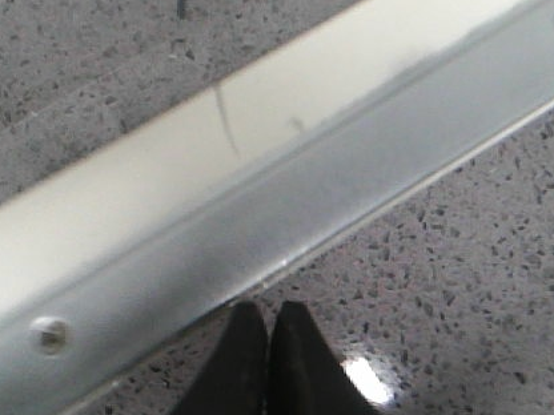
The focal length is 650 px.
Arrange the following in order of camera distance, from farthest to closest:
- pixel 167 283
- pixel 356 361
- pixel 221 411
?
pixel 356 361
pixel 167 283
pixel 221 411

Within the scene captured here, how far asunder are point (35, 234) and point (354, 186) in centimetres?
7.3

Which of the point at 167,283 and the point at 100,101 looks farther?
the point at 100,101

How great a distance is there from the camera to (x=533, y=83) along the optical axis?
0.16 m

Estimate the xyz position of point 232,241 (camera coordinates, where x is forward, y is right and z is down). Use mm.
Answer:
(150, -10, 8)

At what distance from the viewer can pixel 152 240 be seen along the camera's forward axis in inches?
5.84

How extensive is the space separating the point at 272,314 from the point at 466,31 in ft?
0.28

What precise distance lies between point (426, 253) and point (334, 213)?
0.04 m

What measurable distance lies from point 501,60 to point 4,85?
0.440 feet

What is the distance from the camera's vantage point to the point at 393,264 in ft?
0.61

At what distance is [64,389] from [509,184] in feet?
0.43

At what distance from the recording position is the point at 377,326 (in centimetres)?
18.2

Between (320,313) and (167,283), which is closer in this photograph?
(167,283)

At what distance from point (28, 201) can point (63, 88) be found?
4.9cm

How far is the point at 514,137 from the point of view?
0.19 metres

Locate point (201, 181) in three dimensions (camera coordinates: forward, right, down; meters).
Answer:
(0.152, -0.017, -0.006)

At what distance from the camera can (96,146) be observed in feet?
0.60

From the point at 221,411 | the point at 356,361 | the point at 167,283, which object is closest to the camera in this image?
the point at 221,411

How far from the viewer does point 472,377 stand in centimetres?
18.2

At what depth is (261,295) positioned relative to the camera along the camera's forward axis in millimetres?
181

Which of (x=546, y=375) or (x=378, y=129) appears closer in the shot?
(x=378, y=129)

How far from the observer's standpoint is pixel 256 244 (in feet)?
0.49

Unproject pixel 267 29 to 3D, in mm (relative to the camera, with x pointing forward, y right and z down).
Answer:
(190, -3, -52)
